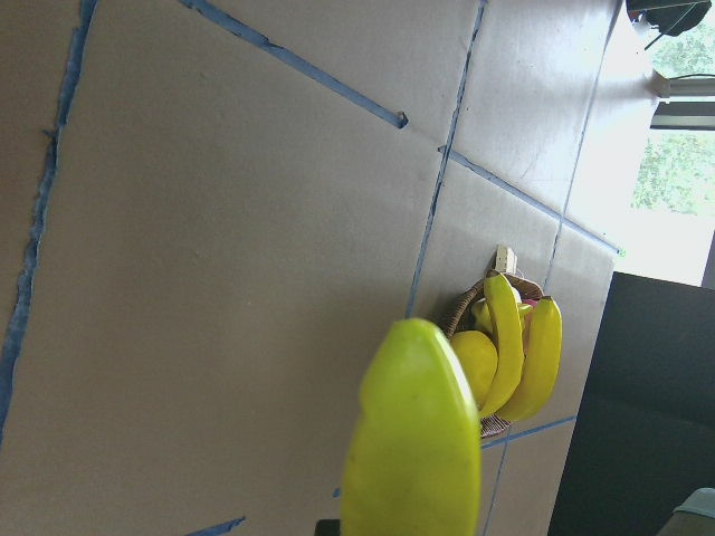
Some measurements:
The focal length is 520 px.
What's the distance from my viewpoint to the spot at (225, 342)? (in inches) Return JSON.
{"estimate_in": 16.2}

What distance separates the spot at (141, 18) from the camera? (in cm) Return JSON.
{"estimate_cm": 31.6}

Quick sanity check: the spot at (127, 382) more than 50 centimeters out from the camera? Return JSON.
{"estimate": false}

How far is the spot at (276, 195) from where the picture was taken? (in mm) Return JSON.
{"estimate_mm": 421}

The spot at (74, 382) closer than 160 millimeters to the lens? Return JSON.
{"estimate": false}

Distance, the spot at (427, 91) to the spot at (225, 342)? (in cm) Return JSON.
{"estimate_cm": 33.0}

